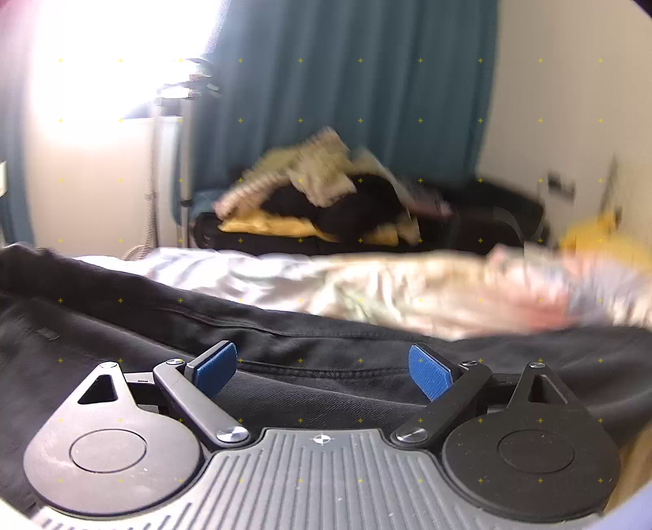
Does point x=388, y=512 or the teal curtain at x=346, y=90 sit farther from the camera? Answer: teal curtain at x=346, y=90
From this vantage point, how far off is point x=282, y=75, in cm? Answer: 115.7
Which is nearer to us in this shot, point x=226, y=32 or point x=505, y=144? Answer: point x=226, y=32
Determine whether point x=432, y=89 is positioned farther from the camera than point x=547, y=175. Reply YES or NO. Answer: YES
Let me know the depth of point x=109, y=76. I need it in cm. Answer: 102.4
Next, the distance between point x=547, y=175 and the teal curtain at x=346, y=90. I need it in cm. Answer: 109.2
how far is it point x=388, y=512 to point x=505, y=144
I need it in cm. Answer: 191.4
